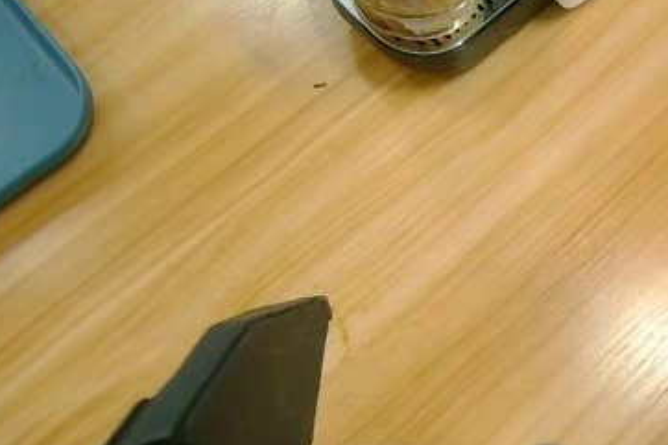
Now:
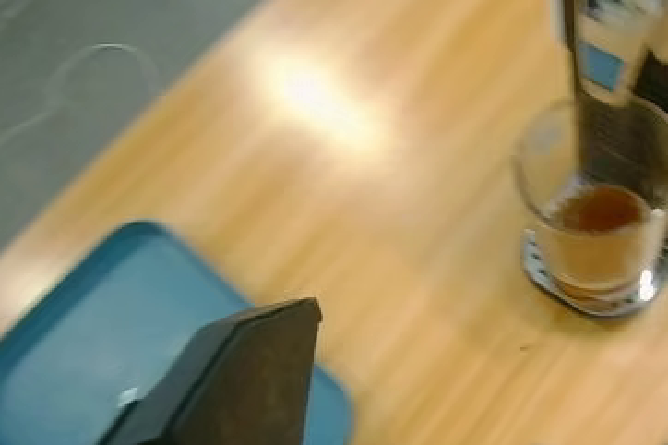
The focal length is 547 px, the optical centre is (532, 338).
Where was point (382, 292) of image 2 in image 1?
out of view
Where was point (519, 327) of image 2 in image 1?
[318, 62]
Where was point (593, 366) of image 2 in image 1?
[393, 119]
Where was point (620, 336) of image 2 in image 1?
[430, 95]
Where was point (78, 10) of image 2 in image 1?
out of view
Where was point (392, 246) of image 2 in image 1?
out of view
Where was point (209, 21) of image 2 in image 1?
out of view
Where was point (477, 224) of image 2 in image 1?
out of view
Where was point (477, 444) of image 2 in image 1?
[242, 175]
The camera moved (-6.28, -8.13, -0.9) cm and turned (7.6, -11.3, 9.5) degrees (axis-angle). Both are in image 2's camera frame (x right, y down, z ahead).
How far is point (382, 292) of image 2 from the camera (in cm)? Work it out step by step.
In image 1: out of view, so can't triangulate
Depth ≈ 34.4 cm
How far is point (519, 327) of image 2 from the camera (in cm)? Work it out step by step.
In image 1: (318, 62)
Lens distortion: small
Without the rotation = (318, 62) rotated by (-7.6, 11.3, -9.5) degrees = (410, 186)
Parallax in y = 186 - 327 = -141 px
Pixels from centre = 186 - 338 = -152 px
Depth = (focal length * move down - pixels from centre * move ahead) / parallax = (547 * (-8.13) - (-152) * (-0.9)) / (-141) = (-4447.11 - 136.8) / (-141) = -4583.91 / (-141) = 32.5 cm
